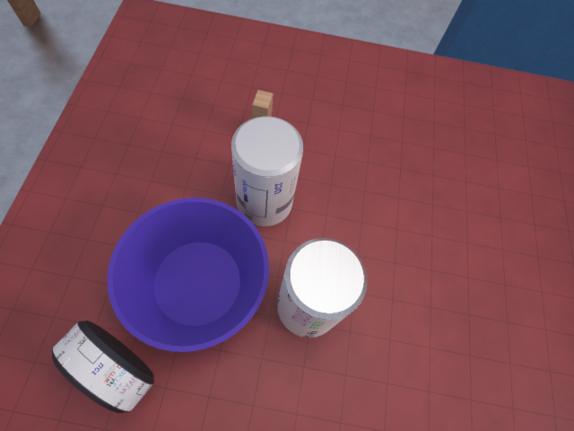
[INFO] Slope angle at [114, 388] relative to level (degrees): 41 degrees
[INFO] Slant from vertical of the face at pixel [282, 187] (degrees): 0 degrees
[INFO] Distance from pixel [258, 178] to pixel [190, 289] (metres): 0.15 meters
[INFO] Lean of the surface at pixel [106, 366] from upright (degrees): 71 degrees
